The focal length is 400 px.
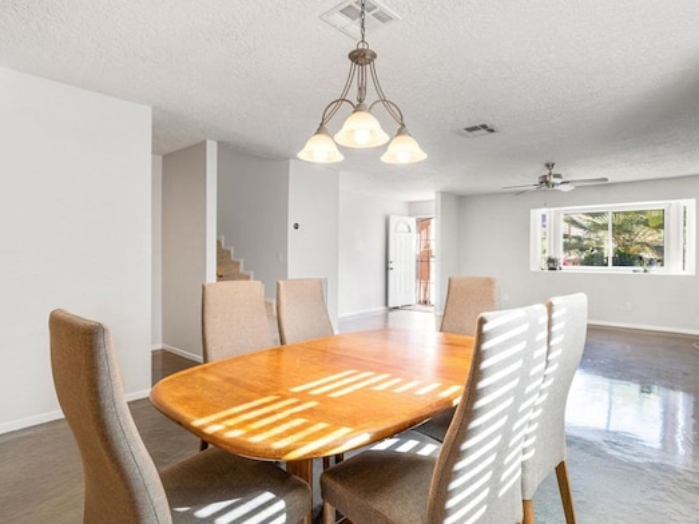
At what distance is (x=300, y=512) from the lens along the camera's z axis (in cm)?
123

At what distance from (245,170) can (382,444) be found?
454cm

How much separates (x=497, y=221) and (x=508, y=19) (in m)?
6.12

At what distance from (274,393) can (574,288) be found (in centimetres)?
684

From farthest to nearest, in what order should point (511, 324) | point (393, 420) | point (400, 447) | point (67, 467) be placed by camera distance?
point (67, 467) → point (400, 447) → point (393, 420) → point (511, 324)

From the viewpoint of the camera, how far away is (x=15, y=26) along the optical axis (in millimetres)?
2172

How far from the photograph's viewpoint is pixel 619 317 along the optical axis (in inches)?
252

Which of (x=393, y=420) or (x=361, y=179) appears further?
(x=361, y=179)

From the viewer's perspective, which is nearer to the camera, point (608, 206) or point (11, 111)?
point (11, 111)

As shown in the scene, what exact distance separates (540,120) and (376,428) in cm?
341

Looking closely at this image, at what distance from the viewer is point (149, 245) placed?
3393 mm

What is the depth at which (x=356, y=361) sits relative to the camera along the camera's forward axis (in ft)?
6.04

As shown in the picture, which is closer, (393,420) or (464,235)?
(393,420)

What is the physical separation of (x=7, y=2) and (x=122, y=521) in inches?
95.3

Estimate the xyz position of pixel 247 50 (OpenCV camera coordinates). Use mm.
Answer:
(-608, -1272, 2378)

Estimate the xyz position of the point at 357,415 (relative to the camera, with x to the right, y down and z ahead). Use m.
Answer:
(0.03, 0.47, 1.22)

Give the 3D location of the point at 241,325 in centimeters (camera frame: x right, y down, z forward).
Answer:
(-62, 36, 231)

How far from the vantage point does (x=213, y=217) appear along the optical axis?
4219 mm

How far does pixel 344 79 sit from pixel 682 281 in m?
6.16

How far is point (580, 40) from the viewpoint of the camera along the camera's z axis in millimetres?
2209

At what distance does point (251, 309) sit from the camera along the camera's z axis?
93.9 inches

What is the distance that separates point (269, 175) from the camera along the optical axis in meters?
5.38

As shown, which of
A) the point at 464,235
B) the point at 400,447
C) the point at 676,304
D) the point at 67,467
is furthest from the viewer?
the point at 464,235
